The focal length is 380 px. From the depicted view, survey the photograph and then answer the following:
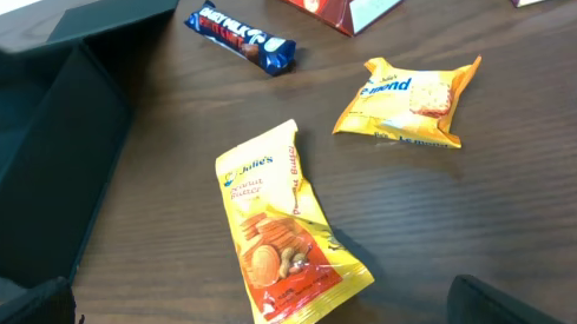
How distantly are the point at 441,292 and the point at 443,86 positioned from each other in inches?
4.57

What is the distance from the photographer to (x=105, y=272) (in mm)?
248

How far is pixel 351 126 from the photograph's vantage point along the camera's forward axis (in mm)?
257

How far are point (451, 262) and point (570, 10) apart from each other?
0.691 feet

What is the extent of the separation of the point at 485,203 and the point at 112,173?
0.266m

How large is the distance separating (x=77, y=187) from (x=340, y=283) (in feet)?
0.650

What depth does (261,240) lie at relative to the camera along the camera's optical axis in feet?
0.673

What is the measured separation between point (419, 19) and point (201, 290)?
0.266 metres

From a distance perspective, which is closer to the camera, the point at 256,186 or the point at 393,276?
the point at 393,276

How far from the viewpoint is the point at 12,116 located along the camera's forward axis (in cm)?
35.9

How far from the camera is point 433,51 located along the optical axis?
29.4 cm

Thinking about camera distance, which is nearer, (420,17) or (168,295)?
(168,295)

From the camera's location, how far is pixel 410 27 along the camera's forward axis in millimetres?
317

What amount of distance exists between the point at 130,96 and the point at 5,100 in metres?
0.117

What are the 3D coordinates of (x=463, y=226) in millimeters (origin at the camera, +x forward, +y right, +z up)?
(211, 92, -35)

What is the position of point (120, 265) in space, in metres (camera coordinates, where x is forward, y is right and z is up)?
(0.249, -0.113, -0.070)

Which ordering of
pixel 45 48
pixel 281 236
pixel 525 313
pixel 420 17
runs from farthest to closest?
1. pixel 420 17
2. pixel 45 48
3. pixel 281 236
4. pixel 525 313

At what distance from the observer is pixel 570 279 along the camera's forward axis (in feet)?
0.607

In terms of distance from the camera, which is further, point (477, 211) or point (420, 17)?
point (420, 17)

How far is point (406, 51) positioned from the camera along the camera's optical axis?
301 mm

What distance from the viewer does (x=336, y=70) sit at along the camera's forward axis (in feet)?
1.014

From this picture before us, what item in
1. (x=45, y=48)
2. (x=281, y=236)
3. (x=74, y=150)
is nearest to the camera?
(x=281, y=236)

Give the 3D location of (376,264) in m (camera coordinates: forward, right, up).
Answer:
(0.210, 0.047, -0.055)
